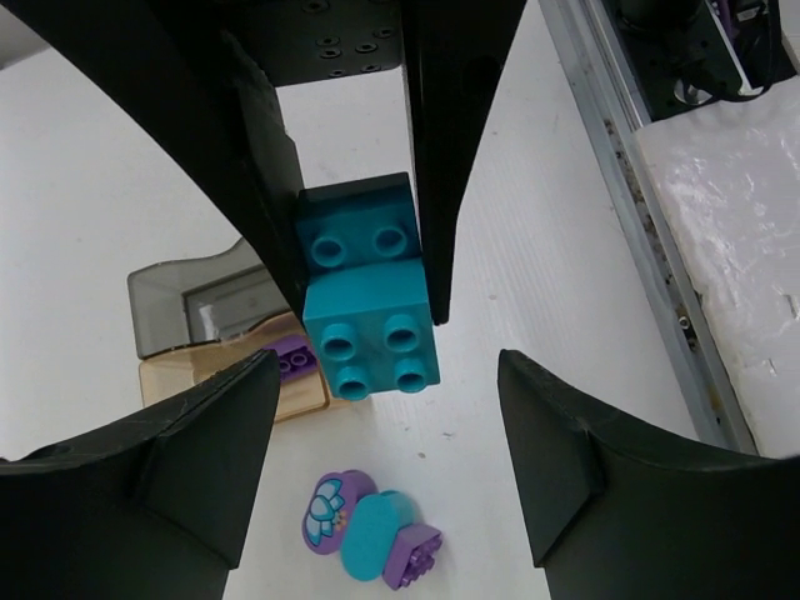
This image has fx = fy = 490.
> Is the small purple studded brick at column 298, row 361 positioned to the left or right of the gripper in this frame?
Looks like left.
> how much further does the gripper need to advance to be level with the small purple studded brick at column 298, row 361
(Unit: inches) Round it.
Roughly 6 in.
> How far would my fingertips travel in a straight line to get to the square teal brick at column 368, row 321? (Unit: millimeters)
Something like 29 mm.
